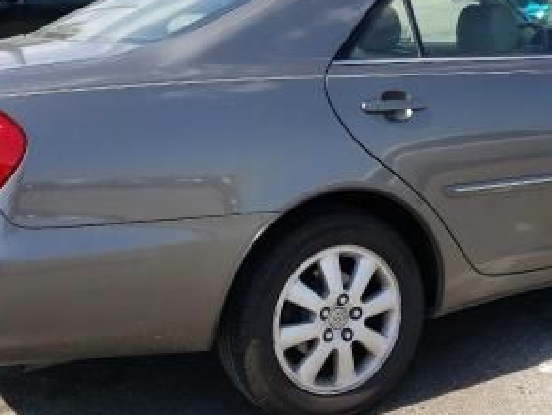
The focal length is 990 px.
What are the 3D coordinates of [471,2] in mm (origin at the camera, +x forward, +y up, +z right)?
(3509, 739, 707)

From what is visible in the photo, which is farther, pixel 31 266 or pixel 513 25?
pixel 513 25

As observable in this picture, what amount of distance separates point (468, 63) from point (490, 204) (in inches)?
19.3

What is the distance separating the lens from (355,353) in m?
3.24

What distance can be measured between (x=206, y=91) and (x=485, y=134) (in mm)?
970

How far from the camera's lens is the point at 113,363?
3.86 meters

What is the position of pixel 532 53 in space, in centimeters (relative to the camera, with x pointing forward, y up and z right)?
(351, 56, 93)

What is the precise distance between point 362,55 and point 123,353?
1.18 meters

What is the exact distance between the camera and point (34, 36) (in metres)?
3.79

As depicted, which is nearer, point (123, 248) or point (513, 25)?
point (123, 248)

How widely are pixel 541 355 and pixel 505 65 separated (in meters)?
1.11

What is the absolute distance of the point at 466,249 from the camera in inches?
131

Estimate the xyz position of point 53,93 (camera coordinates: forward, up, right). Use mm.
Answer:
(2824, 320, -615)

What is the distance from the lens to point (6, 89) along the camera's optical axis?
2.83m

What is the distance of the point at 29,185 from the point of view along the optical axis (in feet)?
9.01

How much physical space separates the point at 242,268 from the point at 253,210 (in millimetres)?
210

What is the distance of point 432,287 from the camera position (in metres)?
3.41

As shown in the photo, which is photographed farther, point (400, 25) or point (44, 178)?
point (400, 25)

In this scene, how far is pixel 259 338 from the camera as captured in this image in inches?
120

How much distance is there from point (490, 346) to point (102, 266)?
1.69 metres

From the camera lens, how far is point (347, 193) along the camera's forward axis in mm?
3098
